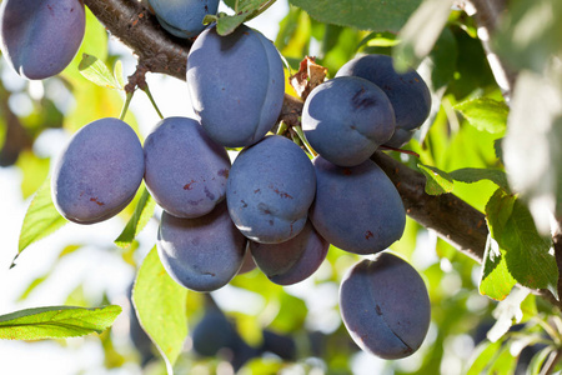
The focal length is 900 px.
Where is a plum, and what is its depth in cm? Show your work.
Position in the image: (235, 85)
Edges: (227, 35), (245, 145)
Apparent size = √((245 − 227)² + (145 − 35)²) = 111 px
Real size ≈ 4.5 cm
Depth = focal length × real size ÷ apparent size = 900 × 4.5 ÷ 111 = 36.5 cm
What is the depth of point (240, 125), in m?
0.363
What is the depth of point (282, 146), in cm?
37.0
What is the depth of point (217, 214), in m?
0.401
